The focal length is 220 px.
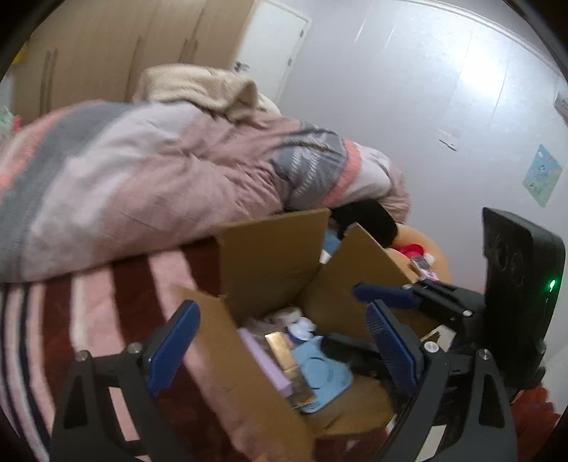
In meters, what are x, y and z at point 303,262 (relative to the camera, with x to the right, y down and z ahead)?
(0.023, 0.024, 0.248)

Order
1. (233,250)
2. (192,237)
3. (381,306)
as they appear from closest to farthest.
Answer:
1. (381,306)
2. (233,250)
3. (192,237)

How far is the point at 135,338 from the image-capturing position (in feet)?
0.689

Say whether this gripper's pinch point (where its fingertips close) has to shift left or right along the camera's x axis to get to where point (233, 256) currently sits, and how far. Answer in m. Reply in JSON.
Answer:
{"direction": "left", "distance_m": 0.042}

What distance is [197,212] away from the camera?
33.7cm

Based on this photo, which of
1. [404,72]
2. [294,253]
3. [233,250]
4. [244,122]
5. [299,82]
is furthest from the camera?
[299,82]

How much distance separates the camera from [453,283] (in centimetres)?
138.8

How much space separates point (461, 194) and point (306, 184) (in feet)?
5.087

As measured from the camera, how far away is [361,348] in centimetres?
11.0

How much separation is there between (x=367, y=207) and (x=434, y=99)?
1.606m

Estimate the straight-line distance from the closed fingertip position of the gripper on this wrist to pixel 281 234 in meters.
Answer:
0.086

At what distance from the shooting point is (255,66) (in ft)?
6.508

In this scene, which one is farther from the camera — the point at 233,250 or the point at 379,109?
the point at 379,109

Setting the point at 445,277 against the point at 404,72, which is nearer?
the point at 445,277

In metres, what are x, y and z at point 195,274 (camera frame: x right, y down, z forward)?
(-0.138, 0.053, 0.318)

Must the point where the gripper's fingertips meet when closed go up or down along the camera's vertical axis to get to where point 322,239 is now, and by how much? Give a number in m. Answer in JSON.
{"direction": "up", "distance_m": 0.036}

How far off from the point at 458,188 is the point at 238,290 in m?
1.796

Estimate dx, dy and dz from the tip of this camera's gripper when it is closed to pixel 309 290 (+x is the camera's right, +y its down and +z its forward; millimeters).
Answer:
(36, 35, 164)

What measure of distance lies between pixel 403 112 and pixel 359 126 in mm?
482

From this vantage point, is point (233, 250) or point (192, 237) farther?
point (192, 237)

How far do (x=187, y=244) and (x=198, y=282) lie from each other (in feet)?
0.276

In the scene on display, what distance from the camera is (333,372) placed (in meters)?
0.222

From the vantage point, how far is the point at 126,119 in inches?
12.34

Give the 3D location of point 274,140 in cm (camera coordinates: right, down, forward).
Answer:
(-2.3, -24.9, 50.3)

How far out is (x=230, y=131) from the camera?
2.000 feet

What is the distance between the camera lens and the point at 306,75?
2066mm

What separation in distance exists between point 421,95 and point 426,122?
10.15 inches
